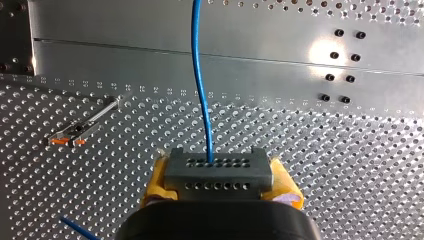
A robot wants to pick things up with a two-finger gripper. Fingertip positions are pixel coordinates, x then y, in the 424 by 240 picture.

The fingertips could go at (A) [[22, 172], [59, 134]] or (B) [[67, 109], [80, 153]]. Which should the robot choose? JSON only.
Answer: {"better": "B", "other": "finger_hits_object"}

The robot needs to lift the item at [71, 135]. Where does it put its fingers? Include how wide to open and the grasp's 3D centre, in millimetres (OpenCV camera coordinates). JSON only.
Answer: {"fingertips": [[59, 152], [95, 110]], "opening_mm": 64, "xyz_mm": [-143, 4, 318]}

